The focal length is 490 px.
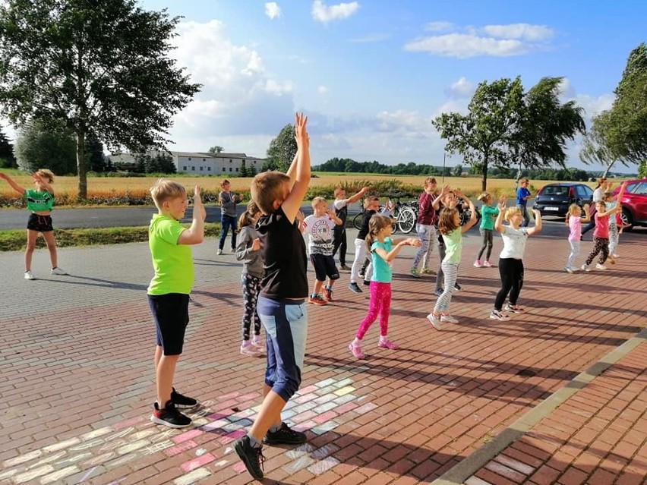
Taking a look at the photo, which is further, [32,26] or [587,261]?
[32,26]

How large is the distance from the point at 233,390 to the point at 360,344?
1.62 m

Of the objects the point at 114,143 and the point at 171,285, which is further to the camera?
the point at 114,143

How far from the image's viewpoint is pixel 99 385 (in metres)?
4.44

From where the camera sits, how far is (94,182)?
45.8 metres

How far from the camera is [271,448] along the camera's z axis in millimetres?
3416

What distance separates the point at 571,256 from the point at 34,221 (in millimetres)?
10583

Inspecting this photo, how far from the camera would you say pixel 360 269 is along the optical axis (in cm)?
927

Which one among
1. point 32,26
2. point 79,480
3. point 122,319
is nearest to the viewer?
point 79,480

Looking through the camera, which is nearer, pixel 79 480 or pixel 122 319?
pixel 79 480

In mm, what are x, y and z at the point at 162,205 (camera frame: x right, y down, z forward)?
(-1163, -268, 3525)

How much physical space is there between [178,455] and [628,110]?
37.6 m

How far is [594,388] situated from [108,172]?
78.2 metres

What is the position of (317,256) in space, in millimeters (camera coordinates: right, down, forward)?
(-97, 217, 7355)

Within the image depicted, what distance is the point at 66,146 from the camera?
216 ft

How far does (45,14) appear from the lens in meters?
25.5

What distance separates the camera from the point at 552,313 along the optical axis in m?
7.21

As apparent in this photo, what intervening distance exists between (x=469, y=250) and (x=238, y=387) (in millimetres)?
9998

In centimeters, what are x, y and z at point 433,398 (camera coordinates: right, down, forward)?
(96, 136, 427)

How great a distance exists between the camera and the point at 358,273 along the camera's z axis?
884 centimetres

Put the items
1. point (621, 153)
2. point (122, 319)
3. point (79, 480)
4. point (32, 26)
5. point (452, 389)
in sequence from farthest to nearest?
point (621, 153), point (32, 26), point (122, 319), point (452, 389), point (79, 480)

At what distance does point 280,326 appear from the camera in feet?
10.1

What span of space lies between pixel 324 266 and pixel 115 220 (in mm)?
15408
